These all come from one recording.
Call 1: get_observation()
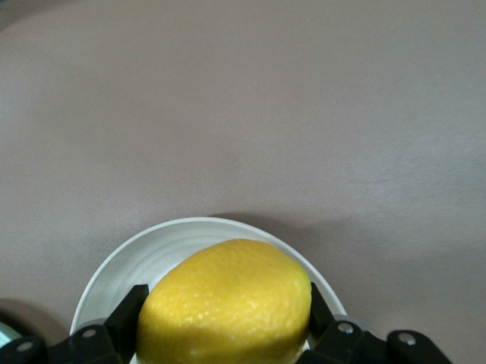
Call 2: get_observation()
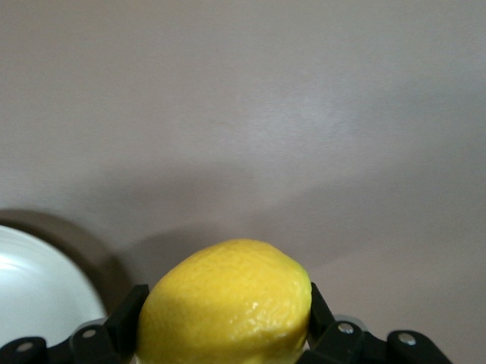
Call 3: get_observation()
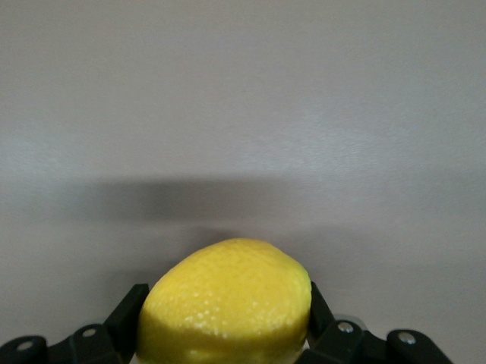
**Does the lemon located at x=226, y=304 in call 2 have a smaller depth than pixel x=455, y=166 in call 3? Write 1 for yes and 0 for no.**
1

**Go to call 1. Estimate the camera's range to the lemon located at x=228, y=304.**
Around 12.8 centimetres

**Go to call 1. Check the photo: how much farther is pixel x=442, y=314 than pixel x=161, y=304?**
Around 4.9 centimetres

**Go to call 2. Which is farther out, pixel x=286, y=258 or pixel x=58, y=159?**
Pixel x=58, y=159

